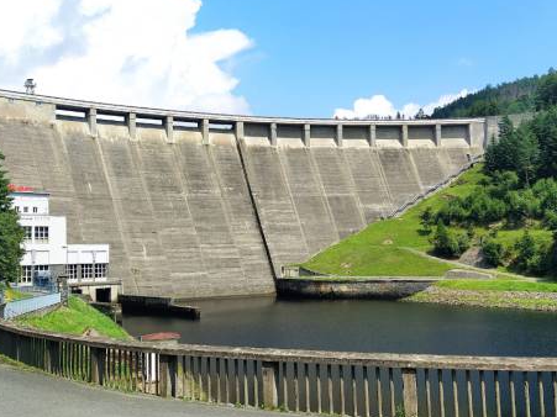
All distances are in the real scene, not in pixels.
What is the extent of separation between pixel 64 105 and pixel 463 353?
59187 mm

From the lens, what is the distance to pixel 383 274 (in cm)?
7361

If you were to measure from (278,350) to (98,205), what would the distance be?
63383mm

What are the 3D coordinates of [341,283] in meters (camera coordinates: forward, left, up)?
(70.18, -7.14, -8.50)

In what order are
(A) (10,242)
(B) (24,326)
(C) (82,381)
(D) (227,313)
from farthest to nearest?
(D) (227,313) > (A) (10,242) > (B) (24,326) > (C) (82,381)

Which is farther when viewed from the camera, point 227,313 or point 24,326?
point 227,313

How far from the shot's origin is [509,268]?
71.0m

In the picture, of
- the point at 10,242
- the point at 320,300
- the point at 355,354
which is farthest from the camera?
the point at 320,300

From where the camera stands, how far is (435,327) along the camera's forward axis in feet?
152

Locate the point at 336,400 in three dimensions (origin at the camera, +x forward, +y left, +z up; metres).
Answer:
(23.50, -2.21, -7.34)

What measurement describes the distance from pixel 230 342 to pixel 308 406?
101 ft

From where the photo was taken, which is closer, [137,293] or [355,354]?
[355,354]

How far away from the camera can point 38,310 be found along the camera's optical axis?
29.5 m

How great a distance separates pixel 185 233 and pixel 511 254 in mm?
38552

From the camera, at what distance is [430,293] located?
216 ft

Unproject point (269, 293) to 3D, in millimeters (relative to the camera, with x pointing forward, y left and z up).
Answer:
(75779, 1076, -10428)

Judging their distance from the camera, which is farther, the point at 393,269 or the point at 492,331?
the point at 393,269

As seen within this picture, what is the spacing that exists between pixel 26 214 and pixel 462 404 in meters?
49.2

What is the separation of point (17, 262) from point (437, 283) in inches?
1666

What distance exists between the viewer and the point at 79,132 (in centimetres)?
7649

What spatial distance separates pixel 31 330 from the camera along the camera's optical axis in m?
15.5

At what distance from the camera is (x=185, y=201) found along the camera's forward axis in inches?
3077

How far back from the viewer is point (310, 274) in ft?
251
